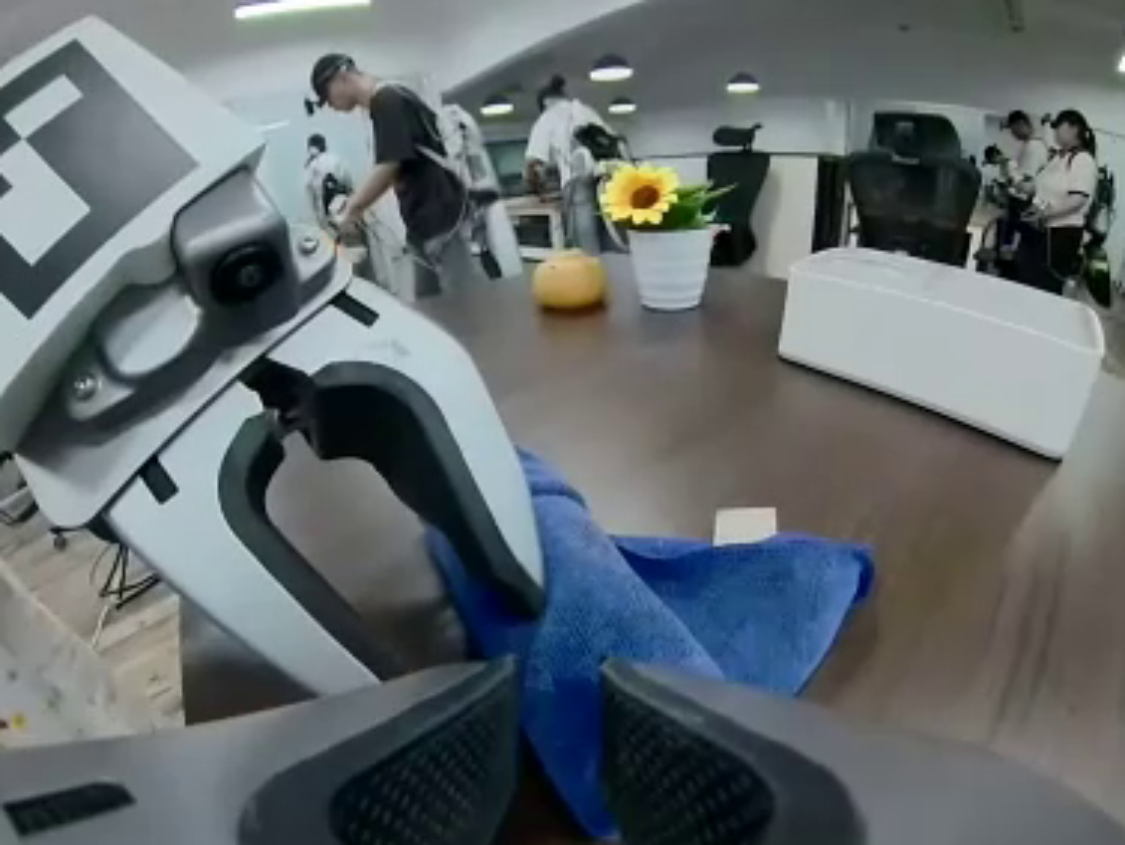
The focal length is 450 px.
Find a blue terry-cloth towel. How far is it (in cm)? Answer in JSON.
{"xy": [756, 619], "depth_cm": 15.7}
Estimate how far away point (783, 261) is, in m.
2.469
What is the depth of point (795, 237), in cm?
234.5
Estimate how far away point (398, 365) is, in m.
0.125
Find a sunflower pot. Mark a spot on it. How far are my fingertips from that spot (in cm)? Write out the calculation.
Where the fingertips would meet: pixel (537, 653), depth ≈ 10.7 cm
Sunflower pot: pixel (669, 264), depth ≈ 50.4 cm
Ahead = object depth - fingertip depth = 50.4 - 10.7 = 39.7 cm
Right of the fingertips ≈ 13.1 cm
Down from the fingertips ≈ -26.2 cm
Straight-line distance = √(ahead² + right² + down²) = √(39.7² + 13.1² + (-26.2)²) = 49.3 cm
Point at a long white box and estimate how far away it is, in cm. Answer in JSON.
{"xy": [848, 306], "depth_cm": 32.5}
